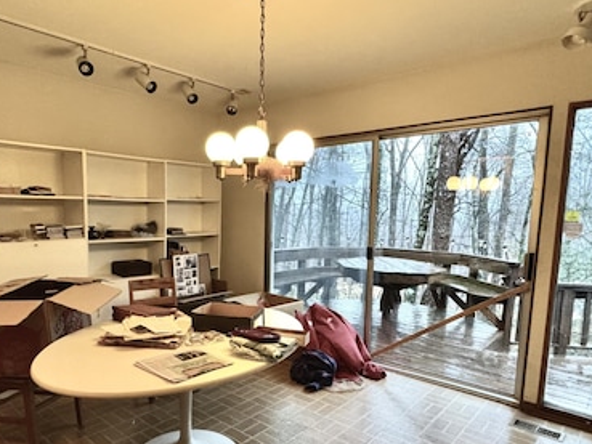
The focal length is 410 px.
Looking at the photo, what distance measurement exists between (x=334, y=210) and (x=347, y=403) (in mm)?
2002

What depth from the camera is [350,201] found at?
167 inches

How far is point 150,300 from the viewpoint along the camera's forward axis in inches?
116

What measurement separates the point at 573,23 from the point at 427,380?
9.00ft

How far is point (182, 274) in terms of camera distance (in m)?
3.99

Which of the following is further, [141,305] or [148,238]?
[148,238]

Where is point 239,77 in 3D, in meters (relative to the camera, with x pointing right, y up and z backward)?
(-0.53, 1.24, -3.74)

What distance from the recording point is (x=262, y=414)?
2.81m

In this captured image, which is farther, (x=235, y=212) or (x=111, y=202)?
(x=235, y=212)

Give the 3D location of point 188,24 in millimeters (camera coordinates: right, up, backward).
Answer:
(-702, 1225, -2684)

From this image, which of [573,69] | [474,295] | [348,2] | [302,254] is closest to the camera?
[348,2]

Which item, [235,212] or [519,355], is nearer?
[519,355]

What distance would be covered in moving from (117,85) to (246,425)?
3.23 m

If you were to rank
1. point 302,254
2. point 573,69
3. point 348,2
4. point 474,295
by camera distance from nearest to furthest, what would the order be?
1. point 348,2
2. point 573,69
3. point 474,295
4. point 302,254

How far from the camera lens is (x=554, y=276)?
3.08 m

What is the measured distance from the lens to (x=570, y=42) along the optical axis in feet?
8.84

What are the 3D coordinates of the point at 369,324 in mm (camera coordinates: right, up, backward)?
(705, -1045, -4039)

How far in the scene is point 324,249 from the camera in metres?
4.47

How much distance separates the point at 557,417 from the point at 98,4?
405 cm

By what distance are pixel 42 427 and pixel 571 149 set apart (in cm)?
407

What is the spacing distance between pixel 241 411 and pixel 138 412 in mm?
746

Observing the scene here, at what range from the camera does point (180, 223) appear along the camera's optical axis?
4594 mm

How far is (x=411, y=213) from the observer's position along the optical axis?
3888 mm
